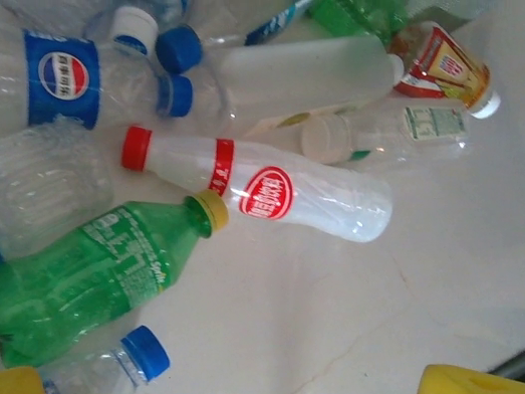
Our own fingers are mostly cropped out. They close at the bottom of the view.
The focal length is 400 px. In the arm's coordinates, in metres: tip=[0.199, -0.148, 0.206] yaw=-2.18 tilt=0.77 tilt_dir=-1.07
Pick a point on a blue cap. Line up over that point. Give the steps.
Blue cap: at (146, 351)
Where the gripper would land: (126, 355)
Offset right in the image ≈ 0.011 m
Offset up in the image ≈ 0.002 m
Image right, in the arm's axes = (cos(yaw), sin(yaw)) = (cos(-2.18), sin(-2.18)) = (-0.572, -0.820)
Image up, in the arm's axes = (-sin(yaw), cos(yaw)) = (0.820, -0.572)
Move = offset right × image right + offset up × image up = 0.011 × (-0.572, -0.820) + 0.002 × (0.820, -0.572) = (-0.005, -0.010) m
New position = tip + move = (0.199, -0.148) + (-0.005, -0.010) = (0.194, -0.158) m
Length of the move = √((-0.005)² + (-0.010)²) = 0.011 m
Lined up already (within 0.02 m)? 0.011 < 0.02, so yes
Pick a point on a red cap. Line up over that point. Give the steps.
Red cap: at (139, 137)
Where the gripper would land: (126, 355)
Offset right in the image ≈ 0.003 m
Offset up in the image ≈ 0.142 m
Image right, in the arm's axes = (cos(yaw), sin(yaw)) = (cos(-2.18), sin(-2.18)) = (-0.572, -0.820)
Image up, in the arm's axes = (-sin(yaw), cos(yaw)) = (0.820, -0.572)
Move = offset right × image right + offset up × image up = 0.003 × (-0.572, -0.820) + 0.142 × (0.820, -0.572) = (0.115, -0.084) m
New position = tip + move = (0.199, -0.148) + (0.115, -0.084) = (0.314, -0.232) m
Length of the move = √(0.115² + (-0.084)²) = 0.142 m
Lined up already (within 0.02 m)? 0.142 ≥ 0.02, so no
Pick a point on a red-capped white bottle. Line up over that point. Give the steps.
Red-capped white bottle: at (264, 182)
Where the gripper would land: (126, 355)
Offset right in the image ≈ 0.087 m
Offset up in the image ≈ 0.113 m
Image right, in the arm's axes = (cos(yaw), sin(yaw)) = (cos(-2.18), sin(-2.18)) = (-0.572, -0.820)
Image up, in the arm's axes = (-sin(yaw), cos(yaw)) = (0.820, -0.572)
Move = offset right × image right + offset up × image up = 0.087 × (-0.572, -0.820) + 0.113 × (0.820, -0.572) = (0.043, -0.136) m
New position = tip + move = (0.199, -0.148) + (0.043, -0.136) = (0.242, -0.284) m
Length of the move = √(0.043² + (-0.136)²) = 0.143 m
Lined up already (within 0.02 m)? 0.143 ≥ 0.02, so no
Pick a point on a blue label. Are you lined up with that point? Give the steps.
Blue label: at (63, 64)
Where the gripper would land: (126, 355)
Offset right in the image ≈ -0.047 m
Offset up in the image ≈ 0.165 m
Image right, in the arm's axes = (cos(yaw), sin(yaw)) = (cos(-2.18), sin(-2.18)) = (-0.572, -0.820)
Image up, in the arm's axes = (-sin(yaw), cos(yaw)) = (0.820, -0.572)
Move = offset right × image right + offset up × image up = -0.047 × (-0.572, -0.820) + 0.165 × (0.820, -0.572) = (0.162, -0.056) m
New position = tip + move = (0.199, -0.148) + (0.162, -0.056) = (0.361, -0.204) m
Length of the move = √(0.162² + (-0.056)²) = 0.171 m
Lined up (within 0.02 m)? 0.171 ≥ 0.02, so no
